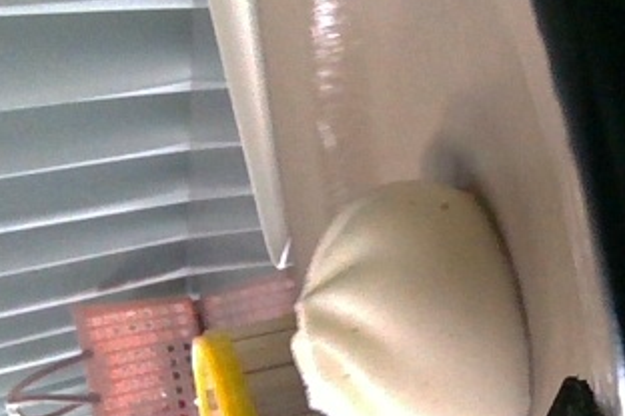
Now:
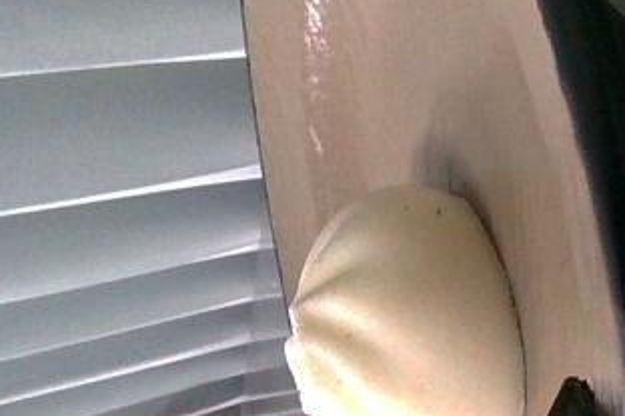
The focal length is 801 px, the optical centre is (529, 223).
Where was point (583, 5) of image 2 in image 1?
on the gripper
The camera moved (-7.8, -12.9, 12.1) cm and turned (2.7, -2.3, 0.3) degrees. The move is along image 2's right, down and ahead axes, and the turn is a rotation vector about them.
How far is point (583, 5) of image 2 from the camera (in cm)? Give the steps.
Match in image 1: it moves with the camera, so can't triangulate
Depth by eye: about 6.1 cm
